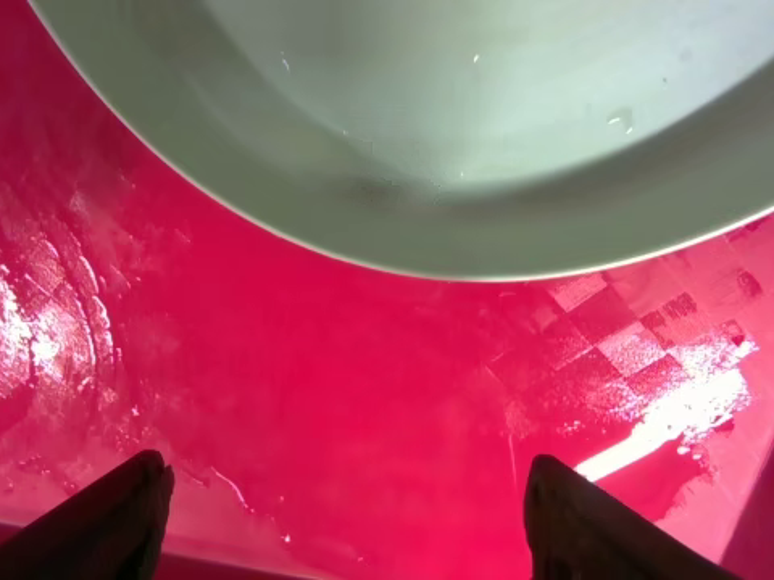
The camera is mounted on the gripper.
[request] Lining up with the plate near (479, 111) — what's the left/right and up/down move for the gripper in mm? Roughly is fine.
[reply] Right 31mm, then up 58mm
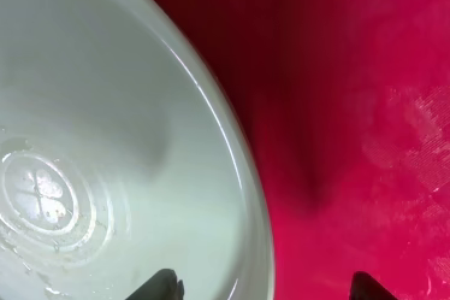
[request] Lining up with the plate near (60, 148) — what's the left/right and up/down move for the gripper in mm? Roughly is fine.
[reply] Left 62mm, then up 20mm
